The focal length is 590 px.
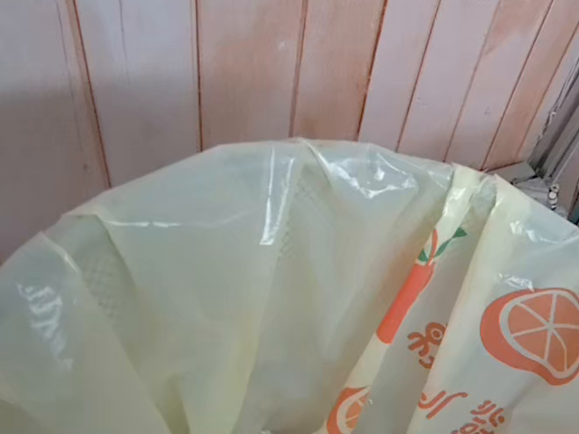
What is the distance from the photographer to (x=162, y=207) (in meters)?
0.210

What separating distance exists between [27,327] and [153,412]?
61 mm

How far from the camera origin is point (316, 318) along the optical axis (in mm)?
267

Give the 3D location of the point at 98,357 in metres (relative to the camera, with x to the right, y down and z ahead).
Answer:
(-0.053, 0.041, 0.200)

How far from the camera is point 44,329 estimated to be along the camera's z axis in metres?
0.187

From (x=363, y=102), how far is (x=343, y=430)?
30.3cm

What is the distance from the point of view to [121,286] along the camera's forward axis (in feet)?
0.673

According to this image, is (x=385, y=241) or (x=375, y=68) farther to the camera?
(x=375, y=68)

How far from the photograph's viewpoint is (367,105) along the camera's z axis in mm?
541

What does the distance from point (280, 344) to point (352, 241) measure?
0.188 ft

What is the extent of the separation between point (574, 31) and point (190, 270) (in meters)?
0.521

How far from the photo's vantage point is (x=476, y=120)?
61.6 cm

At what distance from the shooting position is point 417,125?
58.5 cm

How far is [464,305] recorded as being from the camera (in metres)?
0.255

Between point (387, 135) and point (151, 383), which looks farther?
point (387, 135)

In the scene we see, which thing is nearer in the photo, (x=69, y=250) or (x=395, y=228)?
(x=69, y=250)

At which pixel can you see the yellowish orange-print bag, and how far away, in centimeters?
(118,346), 20.7 centimeters

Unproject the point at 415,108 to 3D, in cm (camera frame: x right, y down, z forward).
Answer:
(11.8, -9.5, 56.8)
